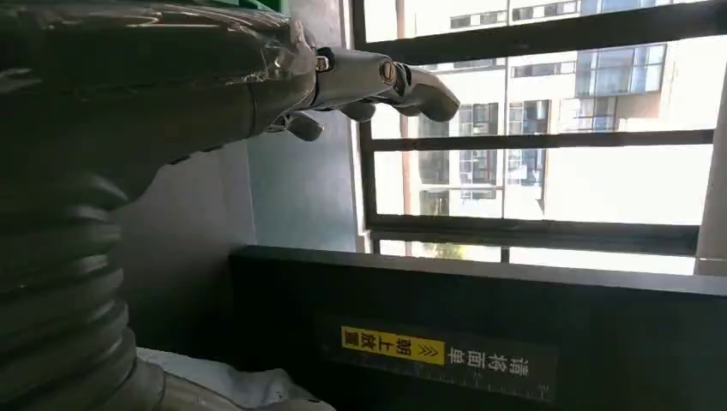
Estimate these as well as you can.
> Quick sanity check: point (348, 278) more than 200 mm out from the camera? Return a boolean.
True
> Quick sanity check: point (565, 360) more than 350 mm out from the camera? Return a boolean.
False
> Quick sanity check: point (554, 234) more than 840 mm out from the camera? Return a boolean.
True
